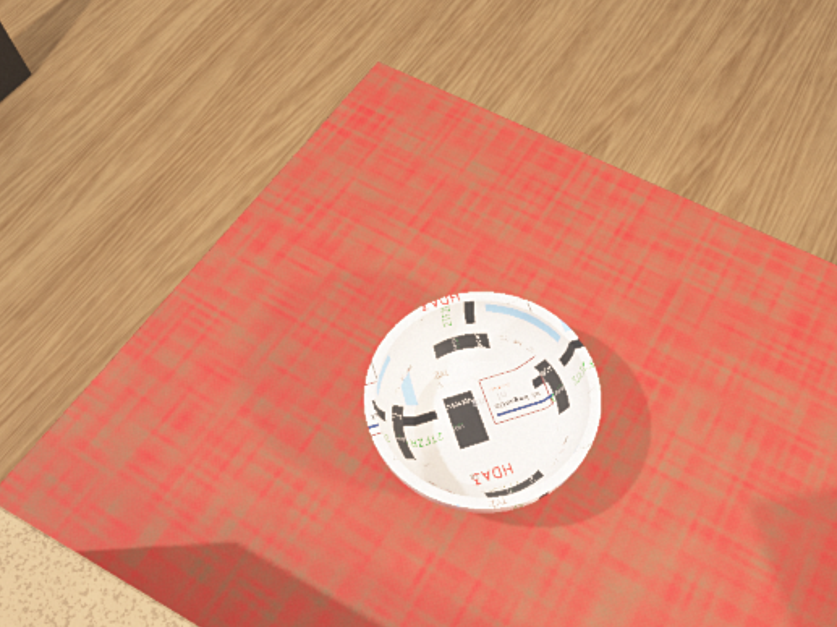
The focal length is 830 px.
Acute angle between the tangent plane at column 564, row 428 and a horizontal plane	52 degrees
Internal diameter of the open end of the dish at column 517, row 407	4 inches
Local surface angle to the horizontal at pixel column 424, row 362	50 degrees
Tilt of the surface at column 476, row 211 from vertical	90 degrees
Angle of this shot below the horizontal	60 degrees
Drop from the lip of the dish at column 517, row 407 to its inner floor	1 inch
